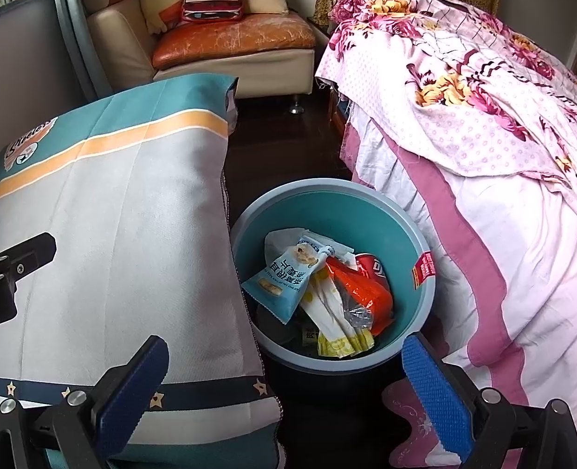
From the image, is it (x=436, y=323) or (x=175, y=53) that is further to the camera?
(x=175, y=53)

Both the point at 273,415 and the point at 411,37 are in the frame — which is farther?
the point at 411,37

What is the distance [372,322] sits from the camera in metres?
0.280

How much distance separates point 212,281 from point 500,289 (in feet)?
0.958

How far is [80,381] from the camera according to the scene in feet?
0.551

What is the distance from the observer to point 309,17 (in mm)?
1267

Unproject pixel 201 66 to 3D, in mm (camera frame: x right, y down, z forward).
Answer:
(-325, -649, 918)

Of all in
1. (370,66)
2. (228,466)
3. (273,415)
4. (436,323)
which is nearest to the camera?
(228,466)

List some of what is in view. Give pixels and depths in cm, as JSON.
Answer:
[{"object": "light blue snack pouch", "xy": [279, 285], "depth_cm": 31.8}, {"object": "worn armchair", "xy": [235, 39], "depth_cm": 89.2}, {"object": "orange-red packet", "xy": [360, 295], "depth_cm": 30.1}, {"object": "round teal bin", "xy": [383, 232], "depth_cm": 37.0}]

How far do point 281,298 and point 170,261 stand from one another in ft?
0.422

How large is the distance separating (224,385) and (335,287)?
188 millimetres

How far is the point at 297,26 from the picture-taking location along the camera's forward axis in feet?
3.097

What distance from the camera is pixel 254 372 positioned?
204 millimetres

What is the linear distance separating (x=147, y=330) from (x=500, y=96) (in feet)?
1.562

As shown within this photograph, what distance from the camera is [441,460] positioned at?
0.792ft

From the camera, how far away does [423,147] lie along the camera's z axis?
349 millimetres

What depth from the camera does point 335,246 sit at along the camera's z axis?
0.400 m

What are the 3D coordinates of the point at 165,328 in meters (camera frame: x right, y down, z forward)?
(-0.096, 0.072, 0.201)
